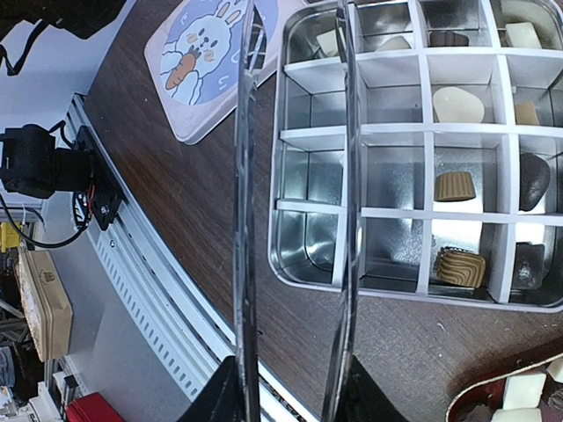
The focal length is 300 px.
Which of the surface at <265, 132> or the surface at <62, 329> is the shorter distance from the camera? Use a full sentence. Of the two, the surface at <265, 132> and the surface at <62, 329>, the one nearest the camera is the surface at <265, 132>.
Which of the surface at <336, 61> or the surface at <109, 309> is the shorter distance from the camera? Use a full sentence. Of the two, the surface at <336, 61> and the surface at <109, 309>, the one nearest the camera is the surface at <336, 61>.
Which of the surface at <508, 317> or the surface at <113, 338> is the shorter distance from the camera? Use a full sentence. Of the two, the surface at <508, 317> and the surface at <113, 338>, the one nearest the camera is the surface at <508, 317>.
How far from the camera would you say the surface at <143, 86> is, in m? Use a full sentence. The surface at <143, 86> lies at roughly 0.336 meters from the camera.
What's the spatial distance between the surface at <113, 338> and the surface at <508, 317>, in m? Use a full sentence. A string stretched from the surface at <113, 338> to the surface at <508, 317> would measure 0.471 meters.
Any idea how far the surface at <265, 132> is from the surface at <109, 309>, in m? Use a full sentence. The estimated distance from the surface at <109, 309> to the surface at <265, 132> is 0.338 meters.
